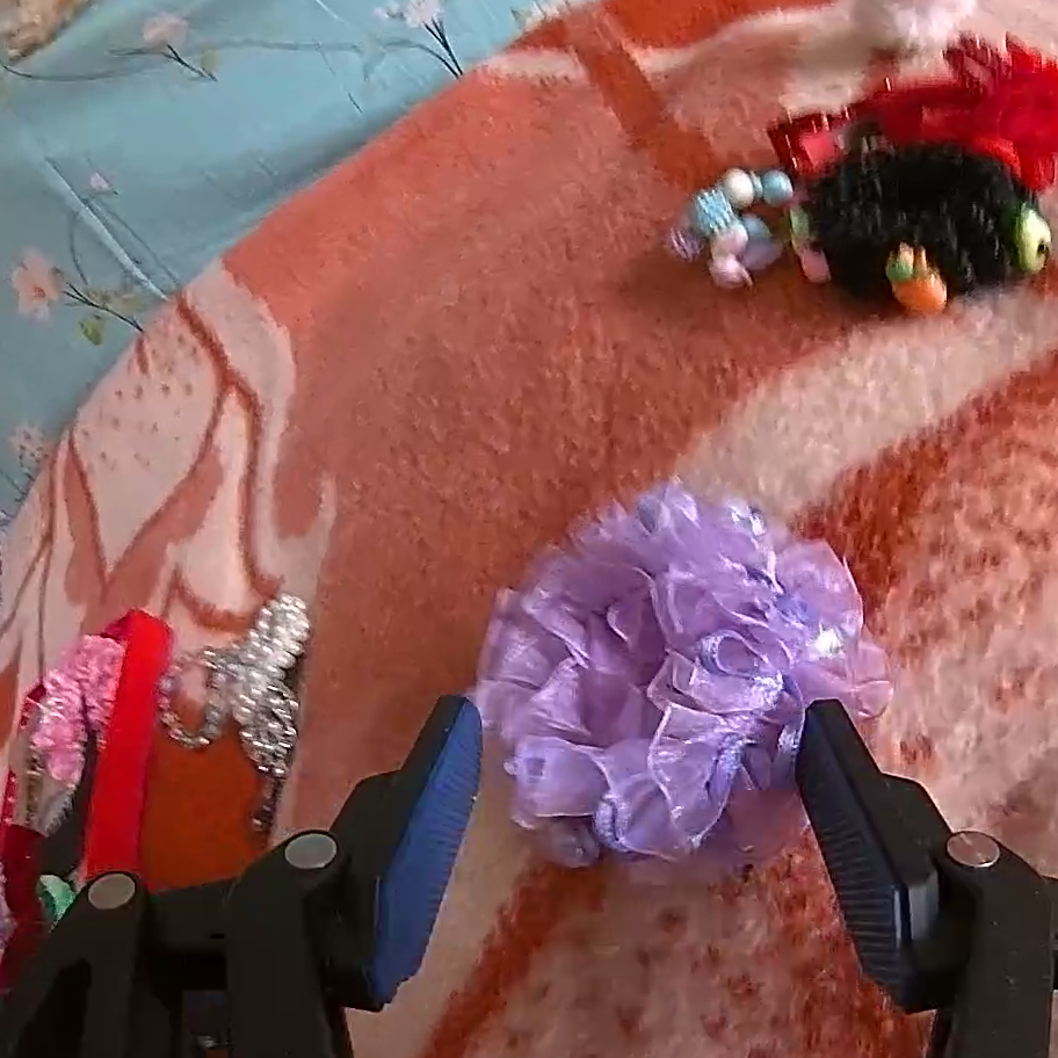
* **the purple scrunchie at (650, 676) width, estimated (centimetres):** 7
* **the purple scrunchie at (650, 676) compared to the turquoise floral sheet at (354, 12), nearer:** purple scrunchie
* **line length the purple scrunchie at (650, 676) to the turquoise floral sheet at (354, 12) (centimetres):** 45
